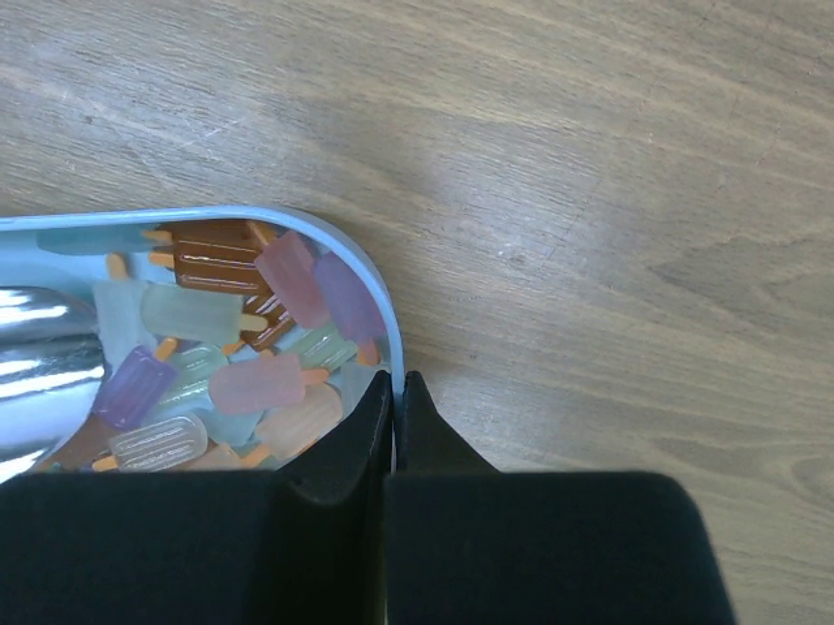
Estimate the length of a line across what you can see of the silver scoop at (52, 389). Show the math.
Real size ≈ 4.9 cm
Opposite edges: (52, 291), (52, 452)
Size in the image = 452 - 291 = 161 px
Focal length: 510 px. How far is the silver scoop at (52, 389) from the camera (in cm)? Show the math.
Depth = focal length * real size / size in the image = 510 * 4.9 / 161 = 15.5 cm
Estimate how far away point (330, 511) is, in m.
0.044
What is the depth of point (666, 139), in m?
0.159
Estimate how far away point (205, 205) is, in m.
0.153
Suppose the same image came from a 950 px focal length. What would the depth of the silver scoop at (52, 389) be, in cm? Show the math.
Depth = focal length * real size / size in the image = 950 * 4.9 / 161 = 28.9 cm
